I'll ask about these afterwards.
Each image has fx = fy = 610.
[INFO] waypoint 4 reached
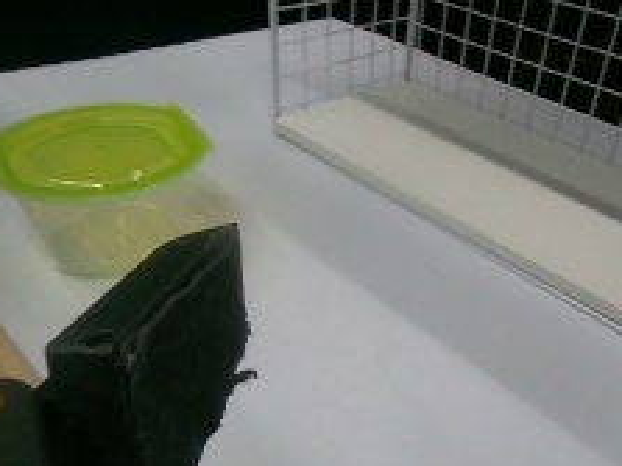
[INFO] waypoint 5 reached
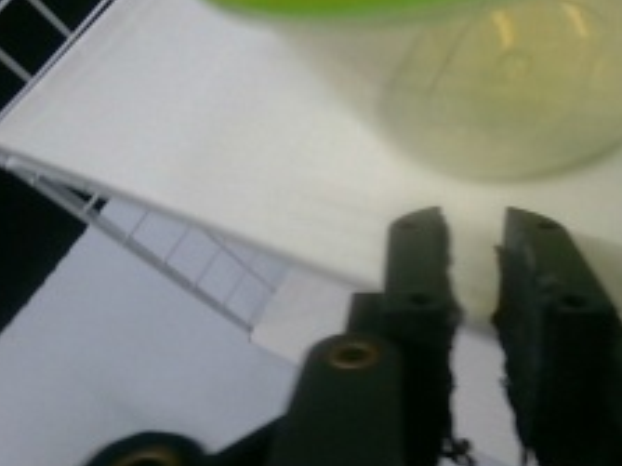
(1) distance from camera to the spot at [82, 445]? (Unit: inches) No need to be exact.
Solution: 17 in, roughly.
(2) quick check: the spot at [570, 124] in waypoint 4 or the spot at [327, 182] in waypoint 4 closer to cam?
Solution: The spot at [327, 182] in waypoint 4, by the look of it.
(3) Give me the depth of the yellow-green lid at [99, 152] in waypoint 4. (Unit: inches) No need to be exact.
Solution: About 13 in.
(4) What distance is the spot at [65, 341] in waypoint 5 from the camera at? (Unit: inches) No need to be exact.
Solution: Close to 19 in.
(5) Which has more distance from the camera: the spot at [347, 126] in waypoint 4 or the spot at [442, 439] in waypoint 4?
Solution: It would be the spot at [347, 126] in waypoint 4.
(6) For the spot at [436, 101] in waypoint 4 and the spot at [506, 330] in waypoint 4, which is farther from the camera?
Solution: The spot at [436, 101] in waypoint 4 is further away.
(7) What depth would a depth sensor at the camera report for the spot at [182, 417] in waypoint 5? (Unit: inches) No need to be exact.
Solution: About 15 in from the camera.
